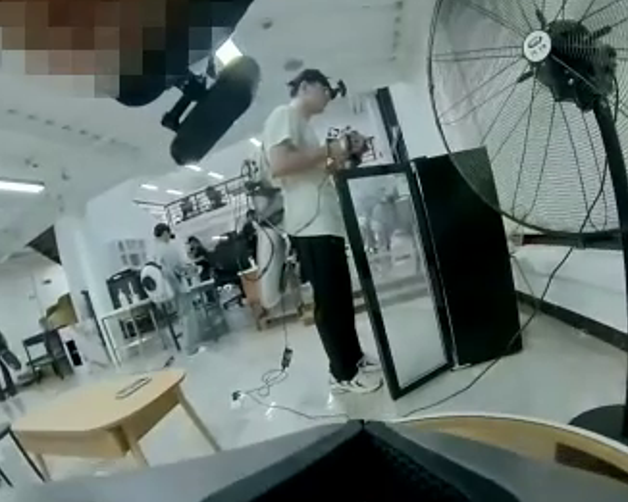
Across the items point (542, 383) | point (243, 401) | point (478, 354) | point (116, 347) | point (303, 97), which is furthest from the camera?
point (116, 347)

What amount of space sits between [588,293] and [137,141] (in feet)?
17.276

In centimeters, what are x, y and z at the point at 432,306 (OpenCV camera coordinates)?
(58.2, 27.3, 133.4)

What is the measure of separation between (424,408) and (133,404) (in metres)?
1.187

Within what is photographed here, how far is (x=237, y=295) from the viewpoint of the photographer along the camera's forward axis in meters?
4.628

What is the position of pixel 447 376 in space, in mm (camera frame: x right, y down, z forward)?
(671, 638, 1288)

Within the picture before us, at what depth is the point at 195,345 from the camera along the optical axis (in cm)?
364.9

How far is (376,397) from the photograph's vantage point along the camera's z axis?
134.7 cm

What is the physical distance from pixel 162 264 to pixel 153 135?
206.6 centimetres

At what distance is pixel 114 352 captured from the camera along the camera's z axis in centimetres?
423.2

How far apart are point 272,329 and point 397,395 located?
8.510 feet

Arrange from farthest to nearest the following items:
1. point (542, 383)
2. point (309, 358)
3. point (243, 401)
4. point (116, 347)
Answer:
1. point (116, 347)
2. point (309, 358)
3. point (243, 401)
4. point (542, 383)

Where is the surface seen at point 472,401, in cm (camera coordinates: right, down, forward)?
(67.7, 65.3, 103.6)

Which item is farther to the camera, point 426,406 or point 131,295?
point 131,295

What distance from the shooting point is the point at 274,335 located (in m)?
3.314

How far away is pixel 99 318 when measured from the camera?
4219 mm

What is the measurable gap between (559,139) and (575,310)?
1339 millimetres

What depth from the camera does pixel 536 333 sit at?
1376 mm

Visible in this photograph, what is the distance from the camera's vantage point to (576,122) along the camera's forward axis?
46.8cm

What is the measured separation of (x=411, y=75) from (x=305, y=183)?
292.9cm

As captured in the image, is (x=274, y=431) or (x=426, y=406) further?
(x=274, y=431)

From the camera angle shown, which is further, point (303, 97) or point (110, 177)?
point (110, 177)

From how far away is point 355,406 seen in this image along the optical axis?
1330 millimetres
